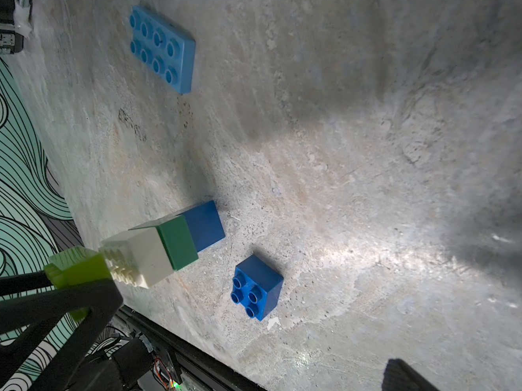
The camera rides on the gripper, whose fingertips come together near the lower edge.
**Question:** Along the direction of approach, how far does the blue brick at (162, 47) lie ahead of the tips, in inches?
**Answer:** Close to 6.0 inches.

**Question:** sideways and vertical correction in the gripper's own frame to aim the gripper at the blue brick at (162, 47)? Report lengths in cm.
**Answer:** It's 6.1 centimetres left and 10.8 centimetres up in the gripper's frame.

